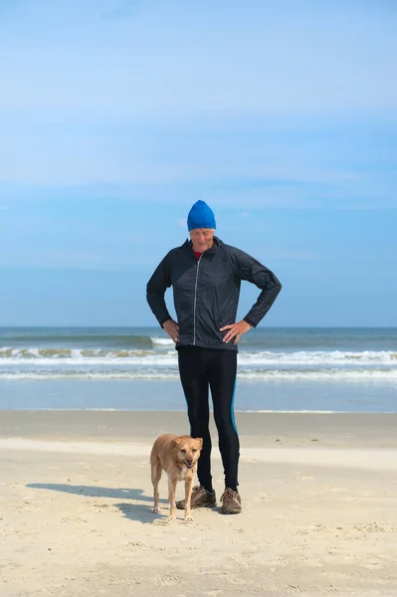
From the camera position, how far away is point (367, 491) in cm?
620

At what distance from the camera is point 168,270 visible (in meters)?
5.63

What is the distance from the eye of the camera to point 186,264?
215 inches

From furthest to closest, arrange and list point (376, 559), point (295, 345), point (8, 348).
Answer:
point (295, 345) > point (8, 348) > point (376, 559)

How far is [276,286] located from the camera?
5.50 metres

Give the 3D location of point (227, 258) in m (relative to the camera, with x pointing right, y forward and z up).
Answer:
(0.19, 5.41, 0.26)

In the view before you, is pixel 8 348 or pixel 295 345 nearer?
pixel 8 348

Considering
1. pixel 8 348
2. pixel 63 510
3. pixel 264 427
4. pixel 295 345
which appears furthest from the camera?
pixel 295 345

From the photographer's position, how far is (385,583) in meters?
3.78

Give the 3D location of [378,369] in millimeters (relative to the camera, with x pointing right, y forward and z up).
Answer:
(5190, 23750, -2050)

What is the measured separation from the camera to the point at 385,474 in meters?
7.00

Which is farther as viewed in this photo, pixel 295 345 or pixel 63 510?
pixel 295 345

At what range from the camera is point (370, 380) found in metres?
20.2

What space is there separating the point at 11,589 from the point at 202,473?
7.07 feet

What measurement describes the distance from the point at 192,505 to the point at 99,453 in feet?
9.16

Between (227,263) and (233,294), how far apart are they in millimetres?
209

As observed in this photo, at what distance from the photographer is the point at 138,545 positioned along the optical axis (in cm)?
443

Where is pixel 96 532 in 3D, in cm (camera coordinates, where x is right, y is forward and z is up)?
(-59, 471, -134)

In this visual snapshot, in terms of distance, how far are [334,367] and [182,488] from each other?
65.2 ft

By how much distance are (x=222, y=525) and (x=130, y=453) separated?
3.37 meters

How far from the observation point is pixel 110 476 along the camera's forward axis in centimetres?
684

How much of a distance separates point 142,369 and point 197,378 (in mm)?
17887

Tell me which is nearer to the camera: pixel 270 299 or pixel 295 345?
pixel 270 299
